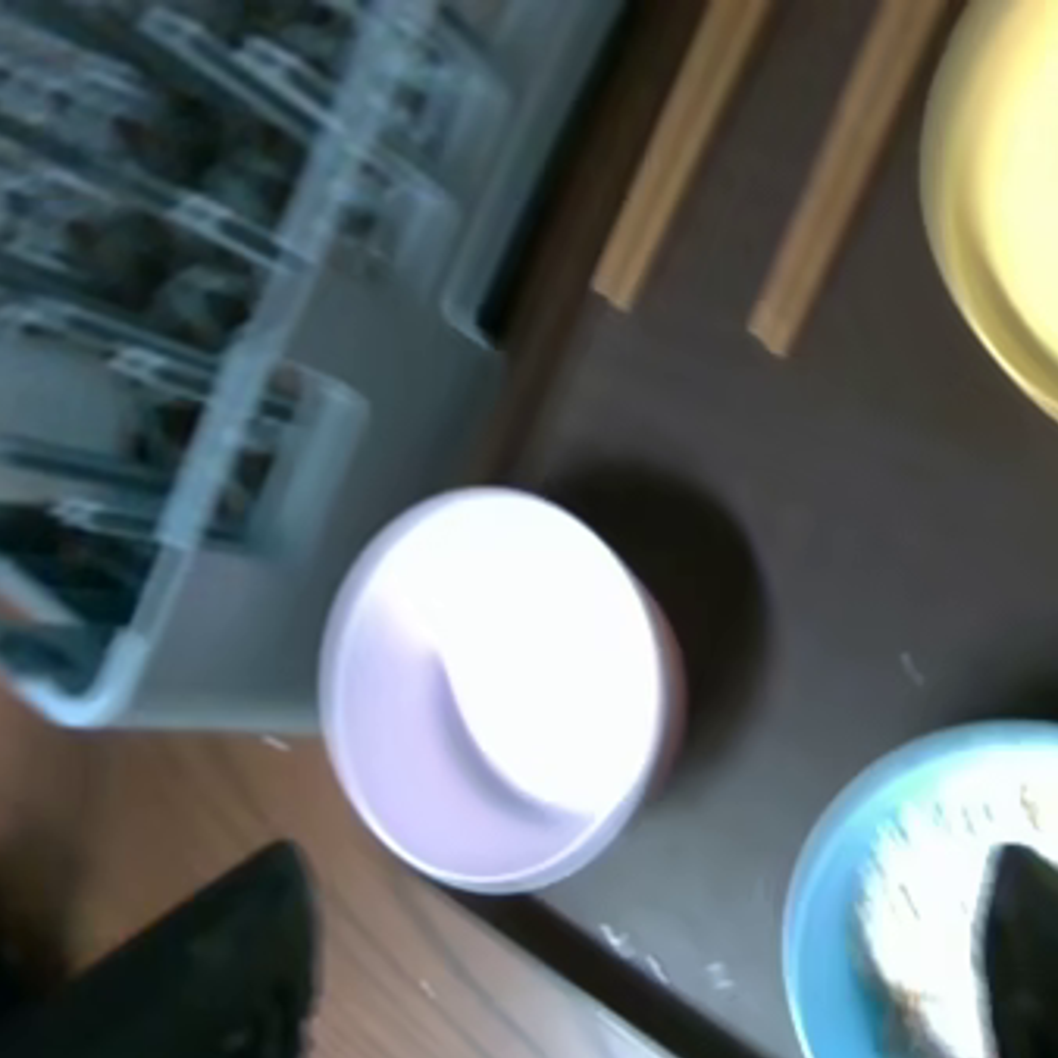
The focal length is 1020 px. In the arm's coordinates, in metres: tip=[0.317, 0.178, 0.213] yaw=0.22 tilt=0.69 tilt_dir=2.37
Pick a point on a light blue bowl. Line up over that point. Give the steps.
Light blue bowl: pixel (821, 896)
Going straight down, the gripper lands at: (934, 779)
Error right in the image: about -0.031 m
Error up in the image: about -0.032 m
Image right, in the arm's axes = (cos(yaw), sin(yaw)) = (cos(0.22), sin(0.22)) = (0.976, 0.218)
Image up, in the arm's axes = (-sin(yaw), cos(yaw)) = (-0.218, 0.976)
Move = error right * image right + error up * image up = -0.031 * (0.976, 0.218) + (-0.032) * (-0.218, 0.976) = (-0.023, -0.038) m
Target = tip + move = (0.317, 0.178) + (-0.023, -0.038) = (0.294, 0.140) m
Length of the move = sqrt((-0.023)^2 + (-0.038)^2) = 0.044 m
Lined up before the move (within 0.02 m)? 0.044 >= 0.02, so no
